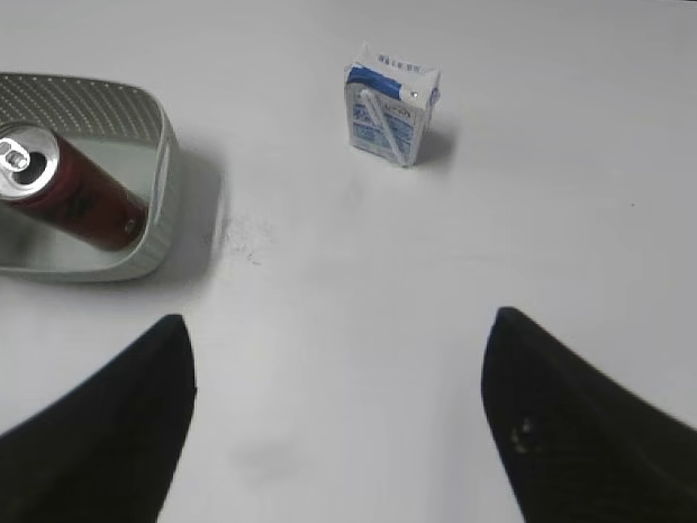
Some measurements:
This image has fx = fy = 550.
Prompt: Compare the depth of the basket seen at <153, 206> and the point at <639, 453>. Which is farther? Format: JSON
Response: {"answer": "basket seen at <153, 206>"}

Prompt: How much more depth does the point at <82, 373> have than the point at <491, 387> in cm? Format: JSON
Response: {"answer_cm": 35.3}

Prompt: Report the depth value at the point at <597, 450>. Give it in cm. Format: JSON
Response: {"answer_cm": 7.9}

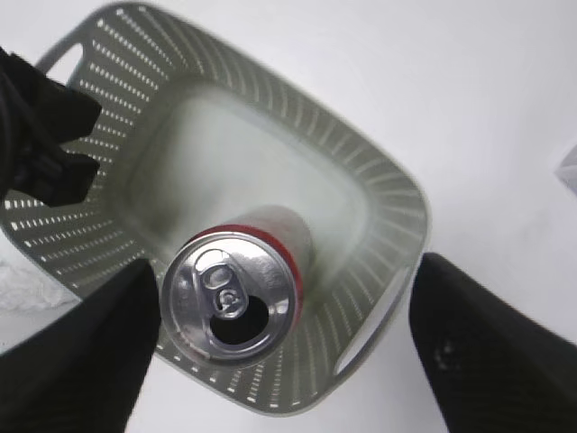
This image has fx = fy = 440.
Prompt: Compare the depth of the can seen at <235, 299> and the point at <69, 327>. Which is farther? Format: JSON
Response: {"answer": "can seen at <235, 299>"}

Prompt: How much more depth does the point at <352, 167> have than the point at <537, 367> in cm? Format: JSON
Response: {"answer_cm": 27.7}

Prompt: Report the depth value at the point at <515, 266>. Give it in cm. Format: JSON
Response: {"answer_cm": 35.9}

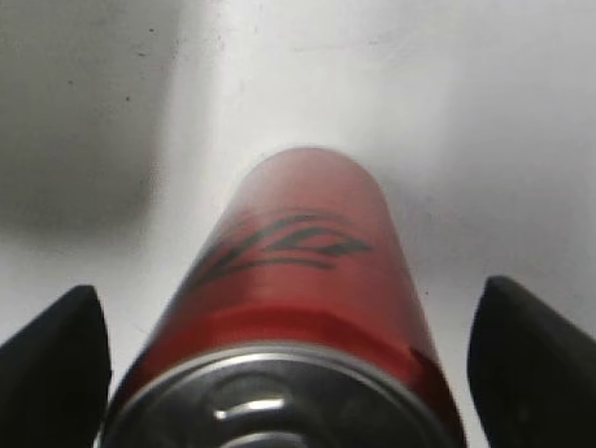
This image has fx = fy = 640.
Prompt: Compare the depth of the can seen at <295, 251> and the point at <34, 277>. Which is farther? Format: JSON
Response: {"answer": "point at <34, 277>"}

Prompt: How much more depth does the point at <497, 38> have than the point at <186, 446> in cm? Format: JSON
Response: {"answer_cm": 12.0}

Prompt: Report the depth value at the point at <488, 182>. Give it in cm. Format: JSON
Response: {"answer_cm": 22.5}

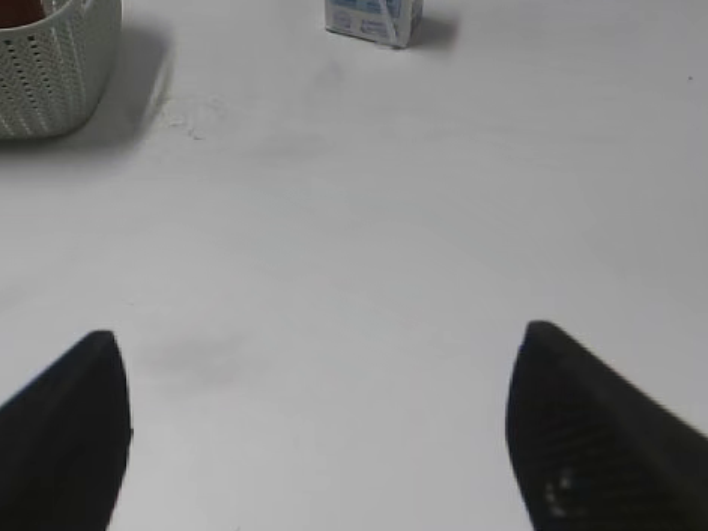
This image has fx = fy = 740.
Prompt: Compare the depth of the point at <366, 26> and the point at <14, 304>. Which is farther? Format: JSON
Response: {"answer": "point at <366, 26>"}

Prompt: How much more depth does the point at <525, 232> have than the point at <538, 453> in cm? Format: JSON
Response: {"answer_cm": 31.6}

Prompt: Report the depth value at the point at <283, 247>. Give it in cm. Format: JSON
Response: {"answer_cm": 42.2}

